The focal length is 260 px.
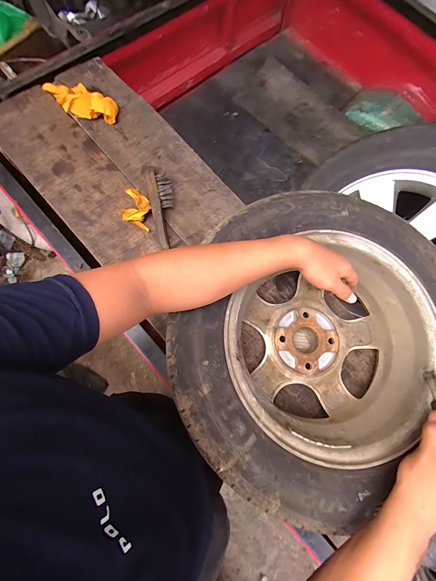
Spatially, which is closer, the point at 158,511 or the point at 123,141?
the point at 158,511

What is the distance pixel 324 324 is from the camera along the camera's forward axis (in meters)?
0.523

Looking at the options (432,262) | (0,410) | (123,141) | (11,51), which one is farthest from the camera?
(11,51)

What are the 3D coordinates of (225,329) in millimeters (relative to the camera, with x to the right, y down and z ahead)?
(11, 58, 382)

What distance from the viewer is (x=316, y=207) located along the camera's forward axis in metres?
0.431

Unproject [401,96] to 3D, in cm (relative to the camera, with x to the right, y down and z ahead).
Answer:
(74.4, -78.9, 103.7)

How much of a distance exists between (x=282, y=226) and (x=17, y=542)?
43.2 centimetres

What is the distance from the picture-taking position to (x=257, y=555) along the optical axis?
108.0 cm

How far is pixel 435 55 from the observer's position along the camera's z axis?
0.922 meters

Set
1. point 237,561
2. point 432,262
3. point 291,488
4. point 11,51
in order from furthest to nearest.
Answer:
point 237,561
point 11,51
point 432,262
point 291,488

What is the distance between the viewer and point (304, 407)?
1.668 feet

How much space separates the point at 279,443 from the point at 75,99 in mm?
788

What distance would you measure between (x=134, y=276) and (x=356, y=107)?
1.240m

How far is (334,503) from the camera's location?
1.080 ft

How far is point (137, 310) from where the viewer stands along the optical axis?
312mm

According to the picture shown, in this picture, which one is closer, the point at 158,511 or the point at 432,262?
the point at 158,511

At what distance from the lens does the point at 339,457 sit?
14.20 inches

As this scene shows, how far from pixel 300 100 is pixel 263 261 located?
3.574 ft

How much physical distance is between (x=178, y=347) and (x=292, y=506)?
24.9 cm

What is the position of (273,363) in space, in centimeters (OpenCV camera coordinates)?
(10.6, 14.2, 49.3)

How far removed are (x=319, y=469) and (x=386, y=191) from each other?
0.608 m

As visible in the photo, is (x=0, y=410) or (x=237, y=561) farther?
(x=237, y=561)

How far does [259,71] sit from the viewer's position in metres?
1.052
